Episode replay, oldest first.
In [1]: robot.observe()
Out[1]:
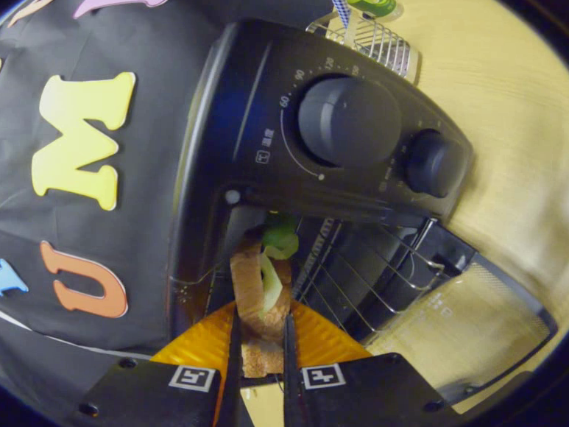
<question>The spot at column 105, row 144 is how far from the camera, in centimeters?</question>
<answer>39.1 centimetres.</answer>
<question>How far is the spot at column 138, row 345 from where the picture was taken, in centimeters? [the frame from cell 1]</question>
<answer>54.3 centimetres.</answer>
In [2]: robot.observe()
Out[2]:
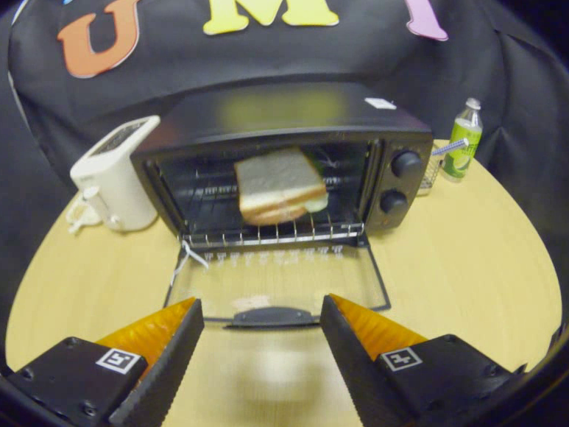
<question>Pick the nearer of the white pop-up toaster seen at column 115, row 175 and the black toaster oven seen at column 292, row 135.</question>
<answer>The black toaster oven.</answer>
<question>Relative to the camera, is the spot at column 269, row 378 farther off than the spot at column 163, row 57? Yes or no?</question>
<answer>No.</answer>
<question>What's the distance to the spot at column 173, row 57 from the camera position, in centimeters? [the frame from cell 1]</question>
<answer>36.6 centimetres.</answer>
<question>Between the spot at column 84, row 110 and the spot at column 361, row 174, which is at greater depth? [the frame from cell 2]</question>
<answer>The spot at column 84, row 110.</answer>
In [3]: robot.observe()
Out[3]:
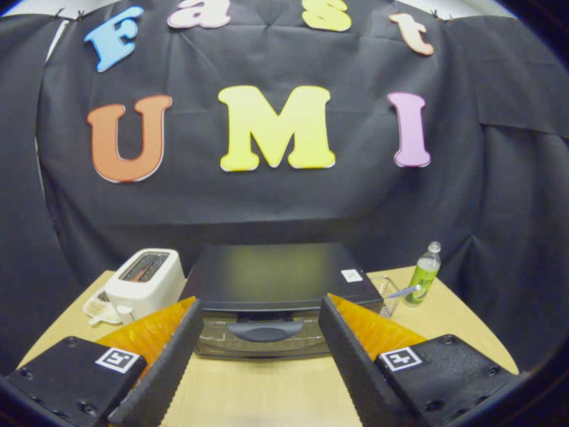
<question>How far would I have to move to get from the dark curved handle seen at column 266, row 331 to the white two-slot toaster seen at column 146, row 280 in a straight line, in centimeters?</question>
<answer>26.6 centimetres.</answer>
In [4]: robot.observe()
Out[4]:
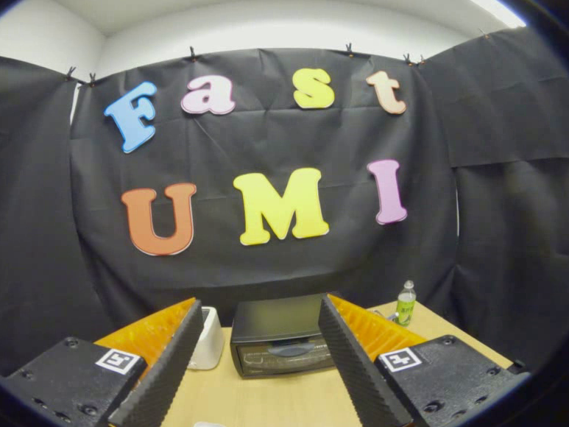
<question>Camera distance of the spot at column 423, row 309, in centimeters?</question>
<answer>74.5 centimetres.</answer>
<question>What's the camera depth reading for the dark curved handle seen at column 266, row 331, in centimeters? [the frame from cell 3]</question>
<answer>30.0 centimetres.</answer>
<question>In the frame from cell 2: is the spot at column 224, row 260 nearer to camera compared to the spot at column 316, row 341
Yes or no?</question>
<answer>No.</answer>
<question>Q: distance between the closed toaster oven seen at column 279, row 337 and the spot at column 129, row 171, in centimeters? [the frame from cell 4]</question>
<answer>84.5 centimetres.</answer>
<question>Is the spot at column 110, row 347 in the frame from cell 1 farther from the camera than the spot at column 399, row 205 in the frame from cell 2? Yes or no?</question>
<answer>Yes.</answer>
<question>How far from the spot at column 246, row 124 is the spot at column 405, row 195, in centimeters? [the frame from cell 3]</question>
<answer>61.8 centimetres.</answer>
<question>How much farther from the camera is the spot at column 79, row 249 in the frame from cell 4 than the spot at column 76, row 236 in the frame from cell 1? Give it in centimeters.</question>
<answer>24.4 centimetres.</answer>
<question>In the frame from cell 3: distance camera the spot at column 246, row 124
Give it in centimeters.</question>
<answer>64.9 centimetres.</answer>
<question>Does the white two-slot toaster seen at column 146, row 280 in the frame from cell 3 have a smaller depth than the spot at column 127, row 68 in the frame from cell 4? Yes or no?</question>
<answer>Yes.</answer>
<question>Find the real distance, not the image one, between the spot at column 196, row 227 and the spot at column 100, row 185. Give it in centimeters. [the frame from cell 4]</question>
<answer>45.8 centimetres.</answer>
